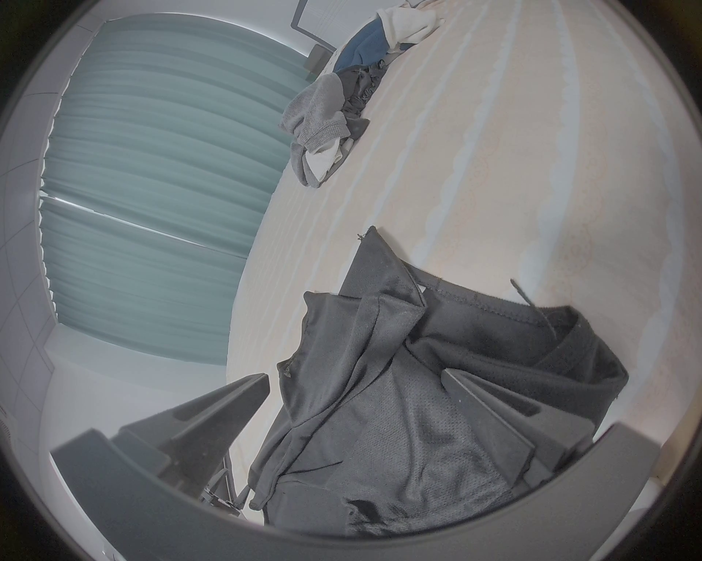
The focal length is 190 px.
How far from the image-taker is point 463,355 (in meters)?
0.094

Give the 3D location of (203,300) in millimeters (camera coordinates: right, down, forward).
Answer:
(-1393, 186, 1512)

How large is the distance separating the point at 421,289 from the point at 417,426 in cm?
9.2

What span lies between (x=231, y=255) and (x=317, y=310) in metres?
1.568

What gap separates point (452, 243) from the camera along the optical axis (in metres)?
0.123

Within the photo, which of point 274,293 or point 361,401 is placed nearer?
point 361,401

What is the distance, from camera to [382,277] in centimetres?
15.3

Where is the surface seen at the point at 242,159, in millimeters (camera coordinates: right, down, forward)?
(-772, -871, 1092)

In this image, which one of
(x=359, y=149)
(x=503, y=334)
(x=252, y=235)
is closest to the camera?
(x=503, y=334)

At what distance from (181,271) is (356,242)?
1.812 m

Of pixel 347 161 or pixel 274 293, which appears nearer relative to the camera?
pixel 347 161

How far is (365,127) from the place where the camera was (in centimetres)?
27.4

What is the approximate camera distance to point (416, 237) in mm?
149

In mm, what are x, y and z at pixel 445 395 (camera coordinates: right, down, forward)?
(55, 66, 92)

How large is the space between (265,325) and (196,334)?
6.321 ft

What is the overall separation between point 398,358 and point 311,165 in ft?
1.215

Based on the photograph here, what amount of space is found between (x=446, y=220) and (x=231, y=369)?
3.691ft

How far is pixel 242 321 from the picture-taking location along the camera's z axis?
802 mm

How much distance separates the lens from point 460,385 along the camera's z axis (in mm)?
70

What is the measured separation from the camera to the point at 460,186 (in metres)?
0.124

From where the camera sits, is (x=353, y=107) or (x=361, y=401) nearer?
(x=361, y=401)

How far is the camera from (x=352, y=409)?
152 millimetres

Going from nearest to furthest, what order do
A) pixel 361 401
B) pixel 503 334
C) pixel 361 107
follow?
pixel 503 334, pixel 361 401, pixel 361 107
